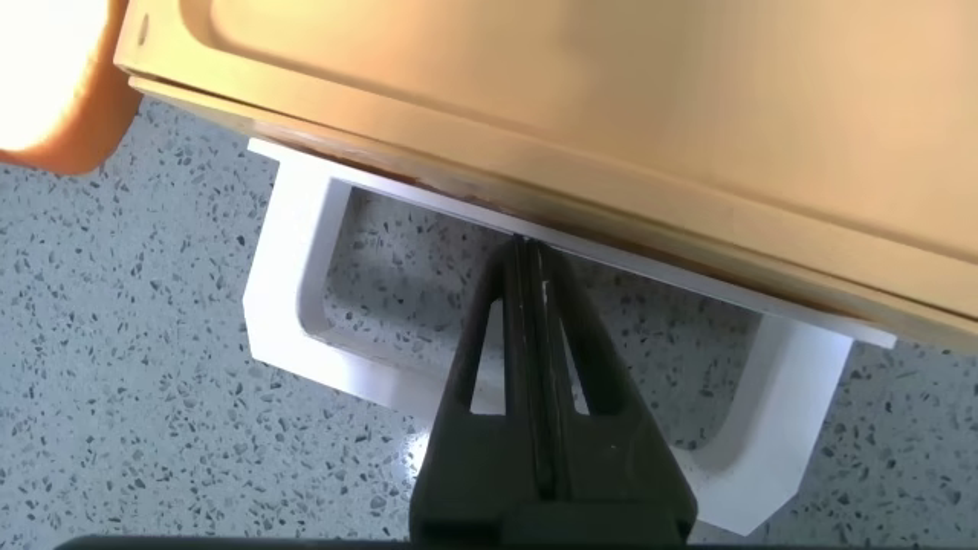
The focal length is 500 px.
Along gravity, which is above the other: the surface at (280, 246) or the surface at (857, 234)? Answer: The surface at (857, 234)
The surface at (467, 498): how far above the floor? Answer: 0.101 m
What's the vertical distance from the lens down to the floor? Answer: 0.165 m
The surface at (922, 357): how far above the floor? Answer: 0.000 m
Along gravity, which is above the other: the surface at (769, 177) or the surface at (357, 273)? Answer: The surface at (769, 177)
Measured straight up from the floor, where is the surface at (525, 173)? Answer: 0.080 m
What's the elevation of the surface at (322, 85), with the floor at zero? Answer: 0.079 m
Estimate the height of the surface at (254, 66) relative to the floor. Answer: 0.079 m
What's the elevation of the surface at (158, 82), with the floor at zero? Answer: 0.077 m
